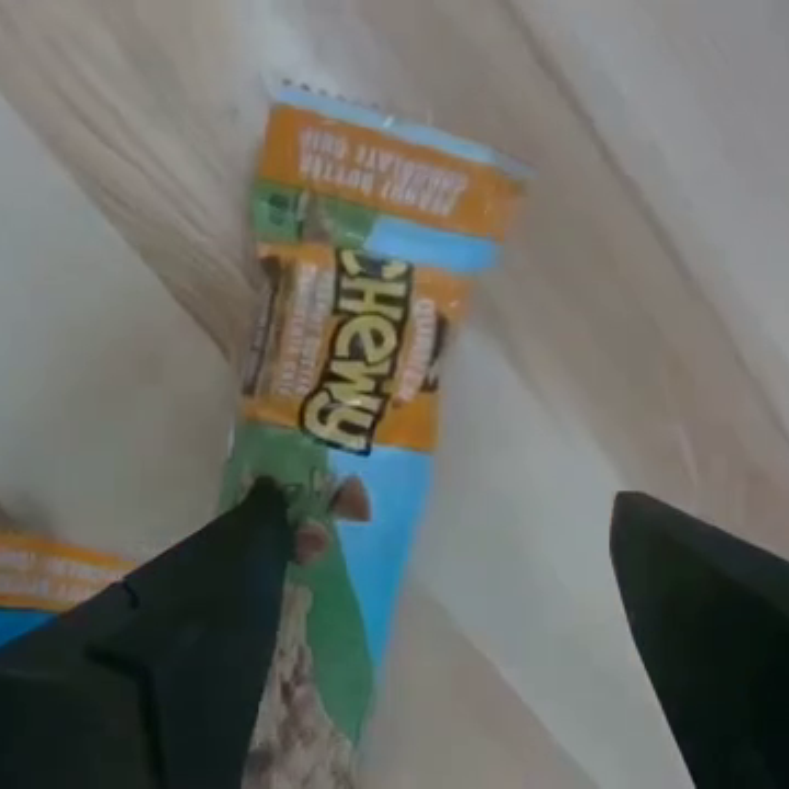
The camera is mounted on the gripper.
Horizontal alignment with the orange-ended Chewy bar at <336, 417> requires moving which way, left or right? The orange-ended Chewy bar at <336, 417>? left.
